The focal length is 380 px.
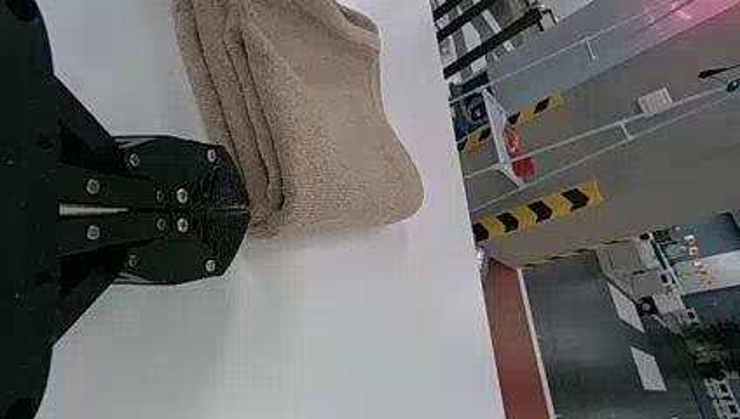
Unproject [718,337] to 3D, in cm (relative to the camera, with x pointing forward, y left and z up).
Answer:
(1036.5, -943.5, -358.1)

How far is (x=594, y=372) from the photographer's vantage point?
363.3cm

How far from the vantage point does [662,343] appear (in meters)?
8.114

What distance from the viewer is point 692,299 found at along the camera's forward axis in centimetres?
1087.3

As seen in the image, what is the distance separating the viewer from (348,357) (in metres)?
0.276

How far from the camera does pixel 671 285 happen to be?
772.5 cm

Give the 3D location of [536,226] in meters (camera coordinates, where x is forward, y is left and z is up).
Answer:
(2.201, -0.938, -0.106)

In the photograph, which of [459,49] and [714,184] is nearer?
[714,184]

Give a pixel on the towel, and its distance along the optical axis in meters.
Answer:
(337,149), 0.273 meters

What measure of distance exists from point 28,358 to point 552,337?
139.27 inches

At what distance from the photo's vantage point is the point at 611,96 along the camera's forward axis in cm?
201.3

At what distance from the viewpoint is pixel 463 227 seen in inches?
19.36

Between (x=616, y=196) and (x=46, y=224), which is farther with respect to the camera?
(x=616, y=196)

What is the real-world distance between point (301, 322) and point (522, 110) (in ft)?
7.927

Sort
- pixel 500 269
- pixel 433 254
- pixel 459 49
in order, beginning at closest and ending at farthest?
pixel 433 254
pixel 500 269
pixel 459 49

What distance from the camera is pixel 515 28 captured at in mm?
1997

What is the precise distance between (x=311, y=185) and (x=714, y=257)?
45.216ft

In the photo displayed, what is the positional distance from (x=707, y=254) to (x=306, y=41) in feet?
45.120
